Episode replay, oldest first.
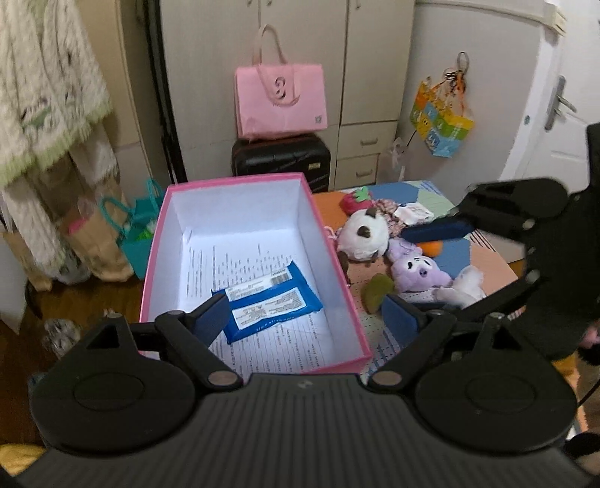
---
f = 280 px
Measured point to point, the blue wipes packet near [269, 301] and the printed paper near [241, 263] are 0.095 m apart.
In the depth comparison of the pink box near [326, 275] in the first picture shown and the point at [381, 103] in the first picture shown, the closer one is the pink box near [326, 275] in the first picture shown.
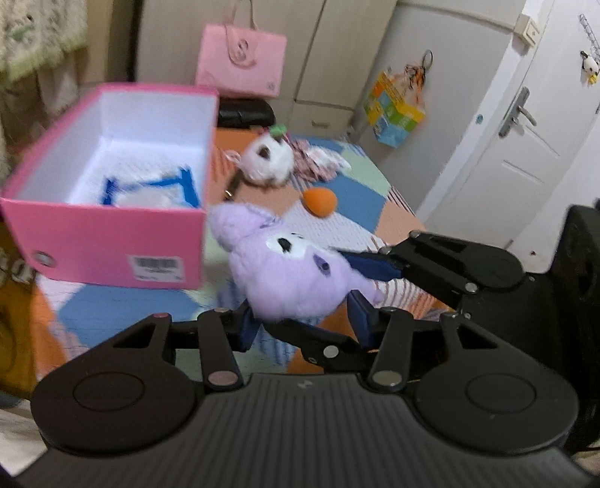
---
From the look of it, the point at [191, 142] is 0.426 m from the camera.
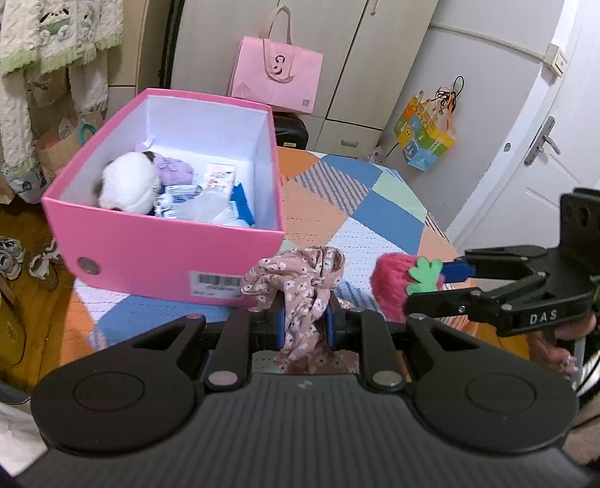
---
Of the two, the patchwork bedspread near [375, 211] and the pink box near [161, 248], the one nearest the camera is the pink box.
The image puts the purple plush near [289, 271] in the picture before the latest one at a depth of 0.135 m.
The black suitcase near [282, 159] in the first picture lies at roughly 0.942 m from the camera.
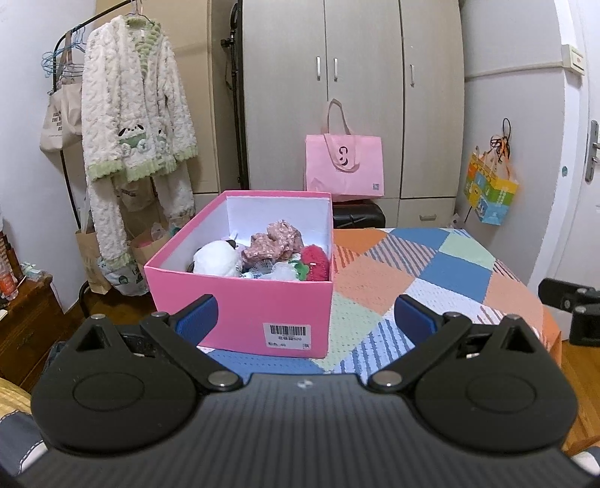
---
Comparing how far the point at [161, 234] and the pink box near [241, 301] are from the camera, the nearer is the pink box near [241, 301].
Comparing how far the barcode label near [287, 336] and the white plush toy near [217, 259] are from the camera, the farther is the white plush toy.
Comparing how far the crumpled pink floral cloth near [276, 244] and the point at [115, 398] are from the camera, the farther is the crumpled pink floral cloth near [276, 244].
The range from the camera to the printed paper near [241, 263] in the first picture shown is 0.413 m.
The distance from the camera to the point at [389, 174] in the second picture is 1.140 m.
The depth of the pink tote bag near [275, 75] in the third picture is 0.890 m.
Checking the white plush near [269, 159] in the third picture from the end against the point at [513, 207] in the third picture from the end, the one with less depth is the white plush near [269, 159] in the third picture from the end.
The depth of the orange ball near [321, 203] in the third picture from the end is 0.389 m.
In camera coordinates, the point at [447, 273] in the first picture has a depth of 0.383 m.
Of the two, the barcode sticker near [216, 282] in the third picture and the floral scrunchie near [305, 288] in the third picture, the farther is the barcode sticker.
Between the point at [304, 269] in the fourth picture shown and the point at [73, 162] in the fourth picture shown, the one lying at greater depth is the point at [73, 162] in the fourth picture shown.
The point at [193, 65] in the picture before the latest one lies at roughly 0.857 m from the camera.
